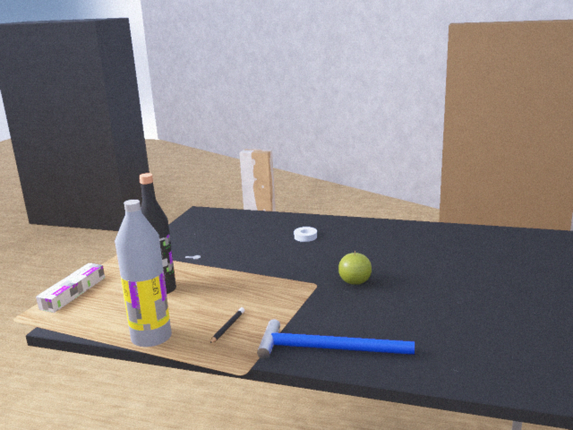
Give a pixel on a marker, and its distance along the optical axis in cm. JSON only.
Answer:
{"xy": [226, 325], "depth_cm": 129.2}

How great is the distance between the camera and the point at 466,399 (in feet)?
3.42

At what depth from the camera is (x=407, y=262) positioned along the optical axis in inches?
62.01

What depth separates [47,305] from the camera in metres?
1.40

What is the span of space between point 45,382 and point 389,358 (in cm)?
177.8

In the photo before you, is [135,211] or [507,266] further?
[507,266]

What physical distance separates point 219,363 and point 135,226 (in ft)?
1.06

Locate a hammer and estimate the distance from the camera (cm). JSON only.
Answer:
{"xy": [328, 342], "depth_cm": 119.6}

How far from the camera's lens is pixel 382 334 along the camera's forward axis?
4.105 ft

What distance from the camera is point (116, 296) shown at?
4.803 feet

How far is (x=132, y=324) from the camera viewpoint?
1.24 metres

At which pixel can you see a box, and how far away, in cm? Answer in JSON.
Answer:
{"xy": [70, 288], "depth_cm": 144.5}

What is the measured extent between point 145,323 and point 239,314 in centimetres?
21.8

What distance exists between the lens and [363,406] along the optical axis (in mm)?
2188

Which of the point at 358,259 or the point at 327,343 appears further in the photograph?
the point at 358,259

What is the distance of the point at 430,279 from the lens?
1478 mm

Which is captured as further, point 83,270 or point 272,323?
point 83,270

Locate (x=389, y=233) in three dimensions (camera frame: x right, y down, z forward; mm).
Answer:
(311, 55, 1764)

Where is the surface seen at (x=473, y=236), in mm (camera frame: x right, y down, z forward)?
(546, 62, 1717)

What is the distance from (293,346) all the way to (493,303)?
1.599 feet
